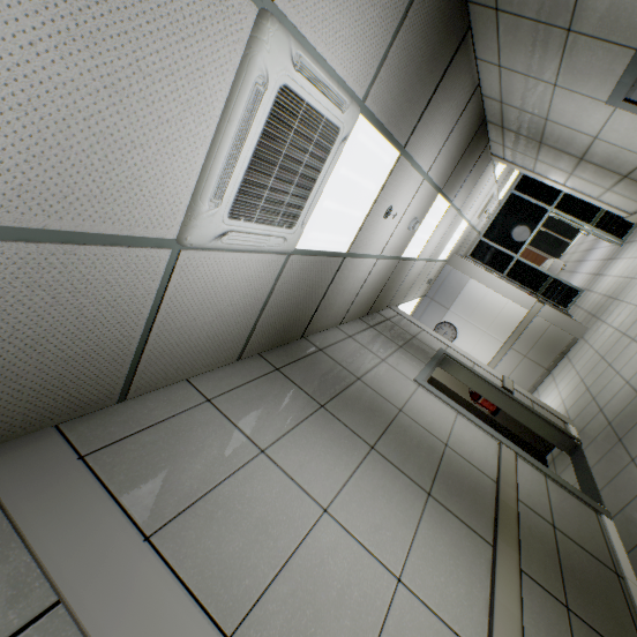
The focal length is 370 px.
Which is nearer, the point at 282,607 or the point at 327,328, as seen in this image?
the point at 282,607

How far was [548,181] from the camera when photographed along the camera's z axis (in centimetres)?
583

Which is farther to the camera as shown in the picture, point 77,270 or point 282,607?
point 282,607

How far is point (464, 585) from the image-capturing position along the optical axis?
212 centimetres

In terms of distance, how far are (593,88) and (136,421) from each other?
3929 millimetres

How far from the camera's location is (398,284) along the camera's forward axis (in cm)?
613

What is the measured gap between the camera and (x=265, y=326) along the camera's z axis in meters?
2.95

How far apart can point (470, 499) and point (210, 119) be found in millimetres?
3014

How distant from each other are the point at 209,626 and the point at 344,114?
2.42 m

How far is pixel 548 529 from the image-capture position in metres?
3.01

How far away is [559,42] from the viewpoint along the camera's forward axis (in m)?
2.48

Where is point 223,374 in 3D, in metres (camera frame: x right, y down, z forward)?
(-0.70, 0.41, 2.70)

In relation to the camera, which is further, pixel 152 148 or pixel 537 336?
pixel 537 336

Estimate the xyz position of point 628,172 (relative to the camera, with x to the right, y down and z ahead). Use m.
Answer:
(3.34, -1.58, 4.01)

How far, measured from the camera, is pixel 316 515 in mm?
2043

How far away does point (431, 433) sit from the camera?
3435mm

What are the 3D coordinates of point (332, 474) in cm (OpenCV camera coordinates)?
(9, 98, 237)

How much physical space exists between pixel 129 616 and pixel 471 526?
2167 millimetres

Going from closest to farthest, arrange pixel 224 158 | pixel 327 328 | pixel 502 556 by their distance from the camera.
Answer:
pixel 224 158 → pixel 502 556 → pixel 327 328

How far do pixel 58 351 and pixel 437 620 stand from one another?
2154 millimetres

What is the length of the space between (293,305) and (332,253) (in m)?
0.57

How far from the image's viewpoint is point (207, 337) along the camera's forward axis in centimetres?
235

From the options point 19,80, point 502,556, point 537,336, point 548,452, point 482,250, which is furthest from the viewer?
point 482,250
